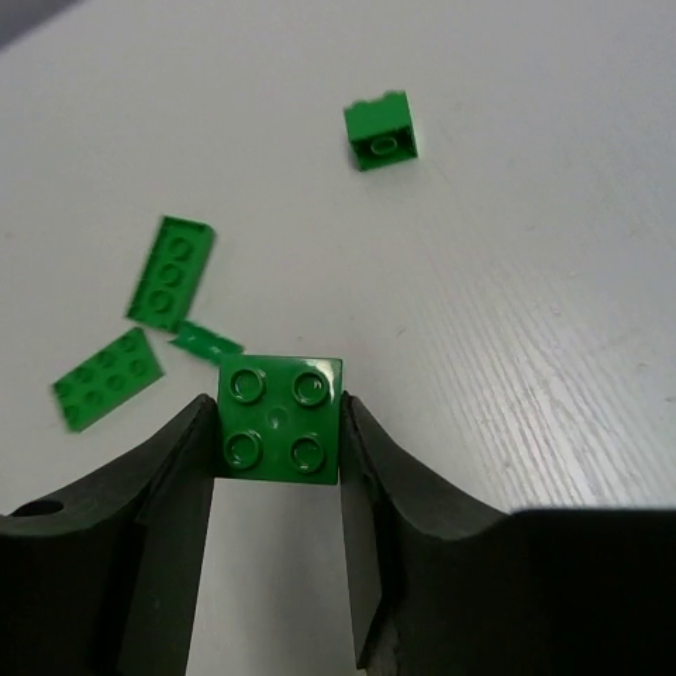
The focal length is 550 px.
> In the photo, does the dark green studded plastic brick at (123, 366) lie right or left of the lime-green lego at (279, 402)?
Left.
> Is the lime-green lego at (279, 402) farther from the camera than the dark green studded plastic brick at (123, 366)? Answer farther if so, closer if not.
Closer.
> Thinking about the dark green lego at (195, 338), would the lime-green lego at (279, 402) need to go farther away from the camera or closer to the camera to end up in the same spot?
Farther.
